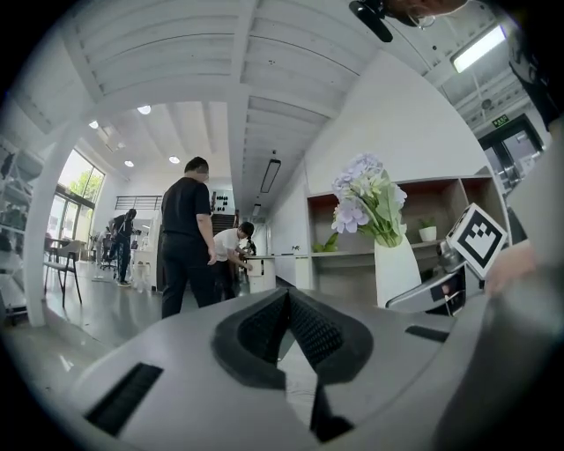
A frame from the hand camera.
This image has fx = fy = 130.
[request] how far apart the spot at (278, 309) and the spot at (382, 142)
I need it in inches. Round it. Tell me briefly.
[reply] About 46 inches apart.
[request] please estimate depth for the spot at (382, 142)
I need it in inches. Round it. Tell me briefly.
[reply] Depth: 29 inches.
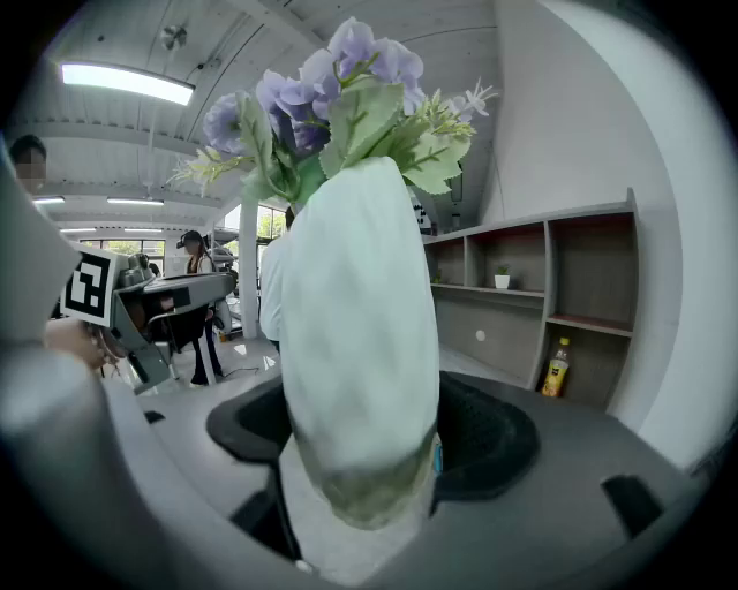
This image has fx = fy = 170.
[request] how far apart the spot at (503, 157) and the spot at (314, 414)
I need it in inches. Round it. Tell me briefly.
[reply] About 95 inches apart.
[request] please estimate depth for the vase near (360, 347)
I need it in inches. Round it. Tell me briefly.
[reply] Depth: 2 inches.
